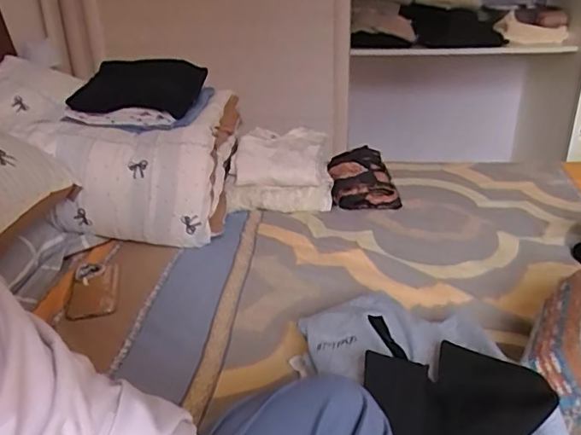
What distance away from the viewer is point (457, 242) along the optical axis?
3.374 feet

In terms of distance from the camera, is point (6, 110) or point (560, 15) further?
point (560, 15)

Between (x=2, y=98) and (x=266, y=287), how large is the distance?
76.3 centimetres

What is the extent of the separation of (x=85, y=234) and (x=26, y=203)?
19.6cm

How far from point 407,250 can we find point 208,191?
41.7 cm

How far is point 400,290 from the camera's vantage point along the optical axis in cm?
89.4

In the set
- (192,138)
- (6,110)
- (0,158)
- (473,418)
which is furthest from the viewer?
(6,110)

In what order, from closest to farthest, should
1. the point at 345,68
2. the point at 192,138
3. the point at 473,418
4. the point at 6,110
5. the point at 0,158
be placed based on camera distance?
the point at 473,418, the point at 0,158, the point at 192,138, the point at 6,110, the point at 345,68

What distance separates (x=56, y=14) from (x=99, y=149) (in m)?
1.046

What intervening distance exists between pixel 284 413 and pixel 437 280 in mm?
528

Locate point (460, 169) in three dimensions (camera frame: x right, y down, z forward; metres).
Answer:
(0.450, -0.128, 1.389)

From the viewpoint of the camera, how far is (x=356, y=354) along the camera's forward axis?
2.090 feet

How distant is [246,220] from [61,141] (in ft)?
1.343

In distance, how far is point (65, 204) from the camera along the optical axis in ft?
3.424

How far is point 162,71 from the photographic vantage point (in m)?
1.269

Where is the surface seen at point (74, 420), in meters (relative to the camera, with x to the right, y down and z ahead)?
(-0.113, 0.106, 0.276)

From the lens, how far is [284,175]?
1208 mm

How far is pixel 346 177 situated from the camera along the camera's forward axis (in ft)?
4.190

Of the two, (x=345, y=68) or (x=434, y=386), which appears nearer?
(x=434, y=386)

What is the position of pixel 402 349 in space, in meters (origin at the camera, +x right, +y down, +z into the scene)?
(0.141, 0.166, 0.660)

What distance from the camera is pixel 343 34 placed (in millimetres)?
1782

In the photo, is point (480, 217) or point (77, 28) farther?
point (77, 28)

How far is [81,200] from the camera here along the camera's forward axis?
3.407 ft
